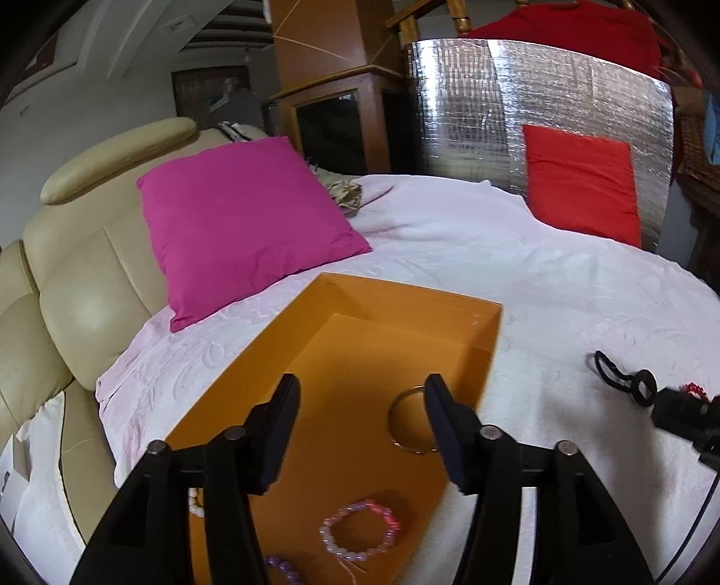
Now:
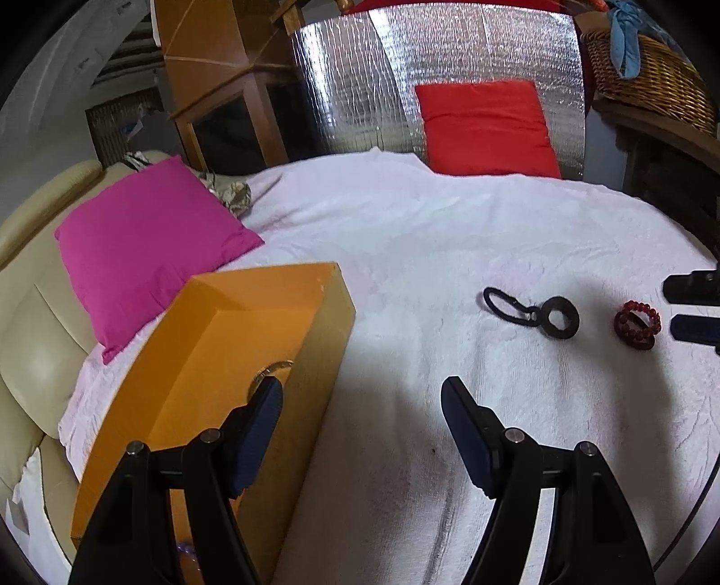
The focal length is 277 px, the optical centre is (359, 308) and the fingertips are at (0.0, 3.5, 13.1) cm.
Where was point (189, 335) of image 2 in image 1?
[304, 333]
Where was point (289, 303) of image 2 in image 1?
[430, 327]
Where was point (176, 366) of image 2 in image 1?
[284, 363]
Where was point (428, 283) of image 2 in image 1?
[547, 335]
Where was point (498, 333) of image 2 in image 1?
[601, 392]
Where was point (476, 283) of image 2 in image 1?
[585, 344]
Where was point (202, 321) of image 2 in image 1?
[320, 321]
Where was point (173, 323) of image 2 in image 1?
[293, 317]
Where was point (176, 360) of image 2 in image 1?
[286, 356]
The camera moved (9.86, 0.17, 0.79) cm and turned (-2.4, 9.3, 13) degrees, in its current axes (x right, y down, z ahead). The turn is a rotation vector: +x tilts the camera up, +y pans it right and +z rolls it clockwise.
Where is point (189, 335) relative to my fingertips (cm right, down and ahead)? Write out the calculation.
Same point in image 1: (304, 333)
Lens distortion: too large to triangulate
Estimated depth ≈ 28.7 cm
Right of the camera ≈ -20.5 cm
Down from the camera ≈ 3.2 cm
From the fingertips = (right, down, depth) − fingertips = (-20.5, 3.2, 28.7) − (0.0, 3.5, 13.1) = (-20.5, -0.3, 15.6) cm
Would the fingertips close on that exact spot? no
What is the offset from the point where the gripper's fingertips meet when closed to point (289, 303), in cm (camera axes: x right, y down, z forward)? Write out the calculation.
Same point in image 1: (430, 327)
Lens distortion: small
Without the rotation = (430, 327) rotated by (2.4, -9.3, -13) degrees = (385, 304)
Shift in x = 385 − 289 = 96 px
Pixels from centre = 385 − 359 = 26 px
Depth = (focal length × move right − pixels from centre × move ahead) ÷ shift = (277 × 9.86 − 26 × 0.79) ÷ 96 = (2731.22 − 20.54) ÷ 96 = 2710.68 ÷ 96 = 28.2 cm
Right of the camera ≈ -7.3 cm
Down from the camera ≈ -0.6 cm
From the fingertips = (right, down, depth) − fingertips = (-7.3, -0.6, 28.2) − (0.0, 3.5, 13.1) = (-7.3, -4.1, 15.1) cm
Would the fingertips close on that exact spot? no
